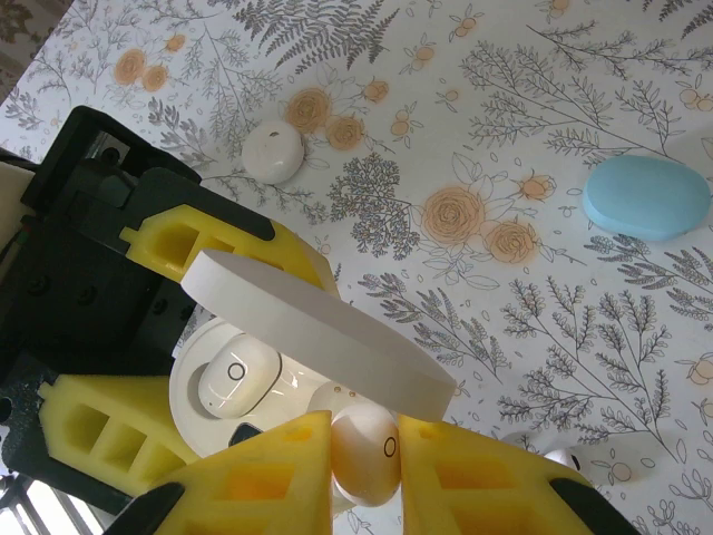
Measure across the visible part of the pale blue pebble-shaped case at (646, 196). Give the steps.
Real span ≈ 4.4 cm
Edge pixels: (636, 237), (657, 157)
Span in pixels = √((657 - 636)² + (237 - 157)²) = 83 px
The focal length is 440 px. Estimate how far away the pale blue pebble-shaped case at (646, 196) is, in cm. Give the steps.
Depth = focal length × real span / span in pixels = 440 × 4.4 / 83 = 23.3 cm
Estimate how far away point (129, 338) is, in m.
0.149
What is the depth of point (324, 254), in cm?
31.3
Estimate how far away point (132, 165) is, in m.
0.137
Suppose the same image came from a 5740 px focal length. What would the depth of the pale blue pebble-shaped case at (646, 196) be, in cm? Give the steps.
Depth = focal length × real span / span in pixels = 5740 × 4.4 / 83 = 304.3 cm
